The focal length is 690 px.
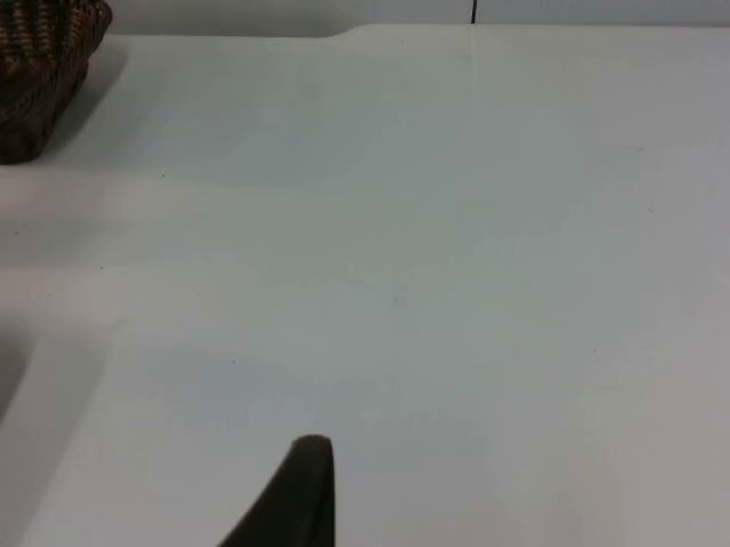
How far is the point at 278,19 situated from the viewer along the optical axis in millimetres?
738

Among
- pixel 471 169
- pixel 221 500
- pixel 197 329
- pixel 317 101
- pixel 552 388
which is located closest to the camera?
pixel 221 500

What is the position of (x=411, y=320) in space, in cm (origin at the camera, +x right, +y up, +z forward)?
(3.3, -1.9, 48.0)

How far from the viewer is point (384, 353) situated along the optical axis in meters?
0.462

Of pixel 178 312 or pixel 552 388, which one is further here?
pixel 178 312

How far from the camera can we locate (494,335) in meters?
0.471

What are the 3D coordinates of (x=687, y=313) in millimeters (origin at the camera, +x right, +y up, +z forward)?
(221, -14, 479)

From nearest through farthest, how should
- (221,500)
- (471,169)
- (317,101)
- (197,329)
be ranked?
(221,500)
(197,329)
(471,169)
(317,101)

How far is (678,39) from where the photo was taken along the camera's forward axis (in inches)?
27.81

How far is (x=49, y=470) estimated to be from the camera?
41.4cm

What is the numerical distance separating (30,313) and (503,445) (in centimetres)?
33.4

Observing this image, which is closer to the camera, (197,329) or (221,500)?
(221,500)

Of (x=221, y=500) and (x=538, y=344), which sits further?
(x=538, y=344)

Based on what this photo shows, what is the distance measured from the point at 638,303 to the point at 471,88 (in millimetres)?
279

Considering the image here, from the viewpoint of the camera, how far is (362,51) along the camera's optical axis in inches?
27.59

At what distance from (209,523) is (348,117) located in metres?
0.382

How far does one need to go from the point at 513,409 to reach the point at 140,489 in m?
0.228

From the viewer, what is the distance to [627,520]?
386 millimetres

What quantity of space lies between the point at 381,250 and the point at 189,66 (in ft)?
1.019

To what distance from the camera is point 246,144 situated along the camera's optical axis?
0.609m

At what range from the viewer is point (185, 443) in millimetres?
423

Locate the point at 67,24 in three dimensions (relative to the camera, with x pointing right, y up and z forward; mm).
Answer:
(-273, 249, 648)

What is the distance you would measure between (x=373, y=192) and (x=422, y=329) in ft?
0.477
